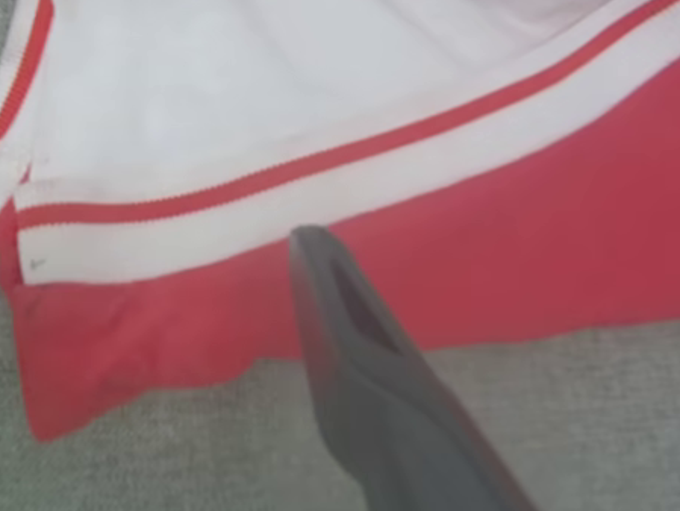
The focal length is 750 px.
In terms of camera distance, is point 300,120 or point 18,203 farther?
point 300,120

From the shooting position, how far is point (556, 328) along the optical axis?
0.166 meters

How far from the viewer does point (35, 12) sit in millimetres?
141

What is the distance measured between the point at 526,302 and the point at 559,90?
0.044 meters

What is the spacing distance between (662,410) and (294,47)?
4.18 inches

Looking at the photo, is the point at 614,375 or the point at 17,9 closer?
the point at 17,9

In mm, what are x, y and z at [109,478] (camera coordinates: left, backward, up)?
(41, -131, -40)

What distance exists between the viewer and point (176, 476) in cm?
13.5

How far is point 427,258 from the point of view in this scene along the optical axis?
15.5cm

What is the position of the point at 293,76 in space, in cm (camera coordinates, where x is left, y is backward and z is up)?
(0.9, -15.0, 3.6)

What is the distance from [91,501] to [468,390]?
2.98 inches

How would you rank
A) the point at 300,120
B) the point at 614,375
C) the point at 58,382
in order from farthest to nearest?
the point at 614,375 > the point at 300,120 > the point at 58,382

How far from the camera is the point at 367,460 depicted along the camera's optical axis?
8.4cm

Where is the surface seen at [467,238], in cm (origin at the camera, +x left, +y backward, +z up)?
(-2.5, -15.9, 0.4)

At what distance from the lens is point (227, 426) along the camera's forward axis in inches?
5.52

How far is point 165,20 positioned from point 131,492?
92 mm

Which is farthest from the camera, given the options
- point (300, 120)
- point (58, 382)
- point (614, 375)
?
point (614, 375)

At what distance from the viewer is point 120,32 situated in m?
0.143

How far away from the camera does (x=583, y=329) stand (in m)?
0.168

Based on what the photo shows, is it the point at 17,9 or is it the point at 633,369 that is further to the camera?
the point at 633,369

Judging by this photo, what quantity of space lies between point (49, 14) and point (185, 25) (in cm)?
2.8

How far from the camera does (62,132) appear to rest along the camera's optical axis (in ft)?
0.442
